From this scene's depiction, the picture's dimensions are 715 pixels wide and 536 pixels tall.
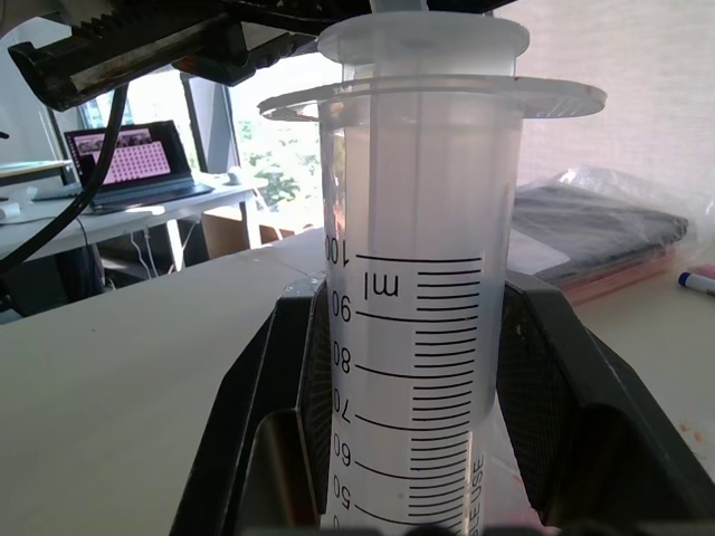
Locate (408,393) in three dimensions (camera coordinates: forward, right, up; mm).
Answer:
(78, 10, -22)

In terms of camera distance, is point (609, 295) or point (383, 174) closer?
point (383, 174)

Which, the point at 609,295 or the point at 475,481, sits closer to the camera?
the point at 475,481

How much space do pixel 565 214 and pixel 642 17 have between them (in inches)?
14.44

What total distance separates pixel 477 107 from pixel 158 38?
2.83 inches

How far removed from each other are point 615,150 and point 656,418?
2.443 feet

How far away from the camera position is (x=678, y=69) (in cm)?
58.7

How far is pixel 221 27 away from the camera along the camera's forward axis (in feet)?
0.329

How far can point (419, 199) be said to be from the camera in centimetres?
7.0

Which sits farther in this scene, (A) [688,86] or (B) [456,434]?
(A) [688,86]

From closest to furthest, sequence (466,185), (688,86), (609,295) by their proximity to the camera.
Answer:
(466,185) → (609,295) → (688,86)

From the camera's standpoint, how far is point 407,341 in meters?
0.075

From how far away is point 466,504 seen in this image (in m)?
0.088

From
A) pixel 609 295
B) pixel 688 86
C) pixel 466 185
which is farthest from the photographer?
pixel 688 86

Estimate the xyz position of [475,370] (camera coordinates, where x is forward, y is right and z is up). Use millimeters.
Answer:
(79, 22, -18)

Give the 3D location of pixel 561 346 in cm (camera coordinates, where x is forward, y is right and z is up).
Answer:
(6.6, 3.1, -1.2)

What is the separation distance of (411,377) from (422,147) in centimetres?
3.9

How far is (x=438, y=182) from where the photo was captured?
0.069 m

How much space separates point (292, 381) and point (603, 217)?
1.518 ft

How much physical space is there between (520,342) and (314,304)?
36mm

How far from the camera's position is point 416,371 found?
0.252ft

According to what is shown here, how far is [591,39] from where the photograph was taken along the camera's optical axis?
655mm

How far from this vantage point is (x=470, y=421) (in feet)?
0.271
